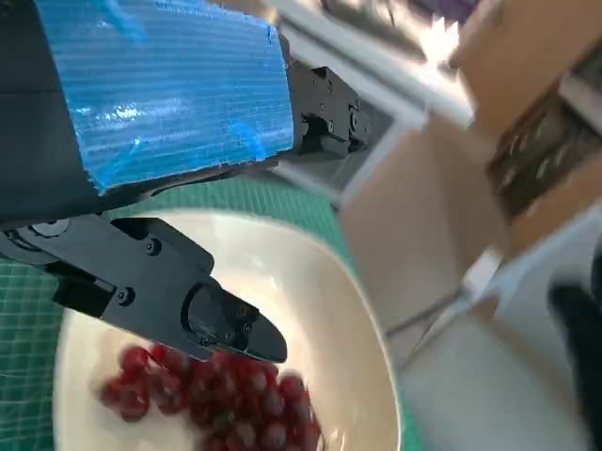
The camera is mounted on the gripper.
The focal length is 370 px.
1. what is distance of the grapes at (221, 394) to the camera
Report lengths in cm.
23.9 cm
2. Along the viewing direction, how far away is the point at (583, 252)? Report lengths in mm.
698 mm
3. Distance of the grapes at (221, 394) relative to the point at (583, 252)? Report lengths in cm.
75.3 cm
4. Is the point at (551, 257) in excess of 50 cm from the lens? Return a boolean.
true
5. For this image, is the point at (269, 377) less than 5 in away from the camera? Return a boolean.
false
